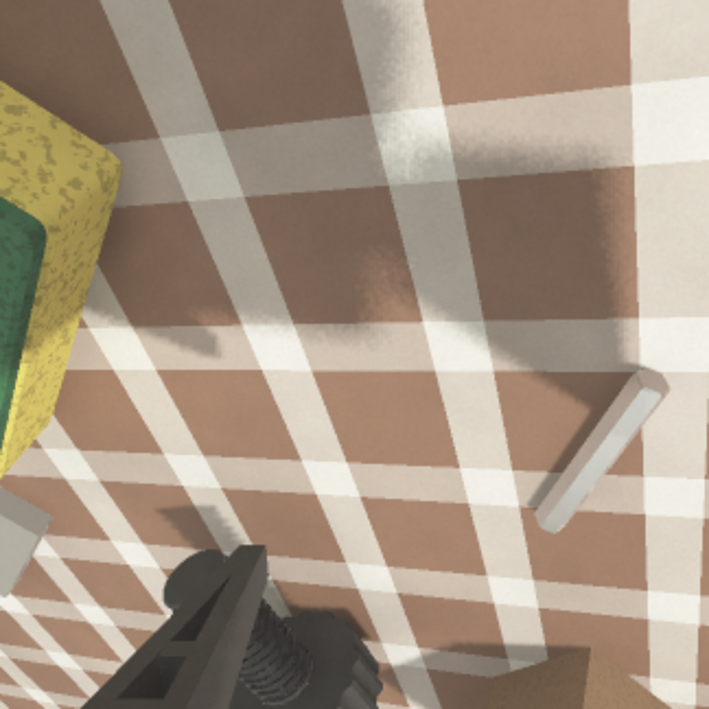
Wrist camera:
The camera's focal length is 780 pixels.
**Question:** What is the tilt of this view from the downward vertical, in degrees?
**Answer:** 44

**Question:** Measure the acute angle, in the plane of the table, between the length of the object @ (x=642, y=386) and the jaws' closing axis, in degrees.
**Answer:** 72

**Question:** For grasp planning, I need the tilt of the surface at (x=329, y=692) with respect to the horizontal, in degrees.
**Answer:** 90

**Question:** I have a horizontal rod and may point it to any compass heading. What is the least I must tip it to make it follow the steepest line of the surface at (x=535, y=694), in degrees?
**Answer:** 90

